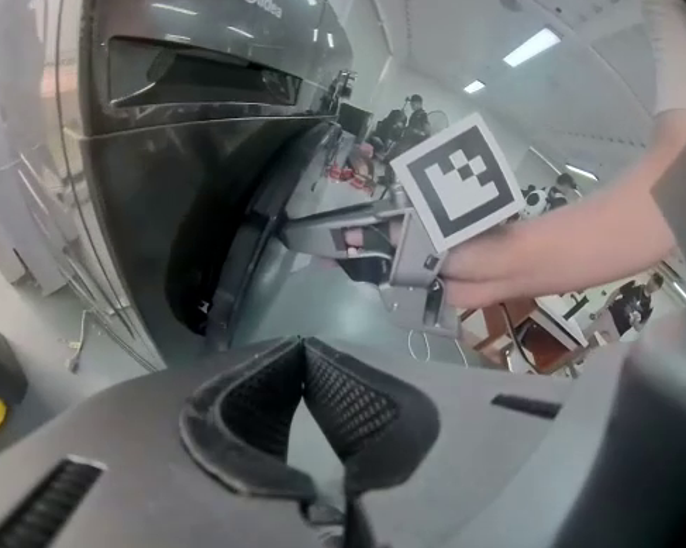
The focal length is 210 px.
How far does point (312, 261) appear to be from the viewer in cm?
115.9

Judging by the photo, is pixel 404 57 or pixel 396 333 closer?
pixel 396 333

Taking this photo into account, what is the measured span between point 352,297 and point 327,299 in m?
0.15

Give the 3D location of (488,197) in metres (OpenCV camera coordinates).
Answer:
(0.093, -0.043, 0.120)

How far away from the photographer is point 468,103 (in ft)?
14.49

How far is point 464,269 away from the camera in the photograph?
0.518ft

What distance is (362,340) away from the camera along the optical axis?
3.182 ft

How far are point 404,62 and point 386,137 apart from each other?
230.5 cm

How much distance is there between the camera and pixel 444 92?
439.5cm

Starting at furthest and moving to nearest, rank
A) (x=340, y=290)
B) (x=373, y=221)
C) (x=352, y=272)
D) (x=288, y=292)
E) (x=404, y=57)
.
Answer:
(x=404, y=57) → (x=340, y=290) → (x=288, y=292) → (x=352, y=272) → (x=373, y=221)

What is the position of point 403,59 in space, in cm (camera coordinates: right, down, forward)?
(196.6, -551.0, 396.3)

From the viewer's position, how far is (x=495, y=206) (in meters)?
0.12

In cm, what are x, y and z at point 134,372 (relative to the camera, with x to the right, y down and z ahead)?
(-60.2, 34.1, 44.4)

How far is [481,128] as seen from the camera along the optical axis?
0.11 metres

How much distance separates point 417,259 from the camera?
0.15 m

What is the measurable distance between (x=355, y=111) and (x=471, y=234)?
2.72 meters

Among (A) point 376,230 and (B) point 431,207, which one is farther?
(A) point 376,230

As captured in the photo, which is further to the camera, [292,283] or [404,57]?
[404,57]

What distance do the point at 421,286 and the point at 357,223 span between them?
0.230ft

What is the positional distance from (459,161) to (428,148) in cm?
2.1

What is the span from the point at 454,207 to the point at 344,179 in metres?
1.17

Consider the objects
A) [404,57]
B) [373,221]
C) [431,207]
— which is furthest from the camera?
[404,57]

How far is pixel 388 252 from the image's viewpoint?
0.527 ft
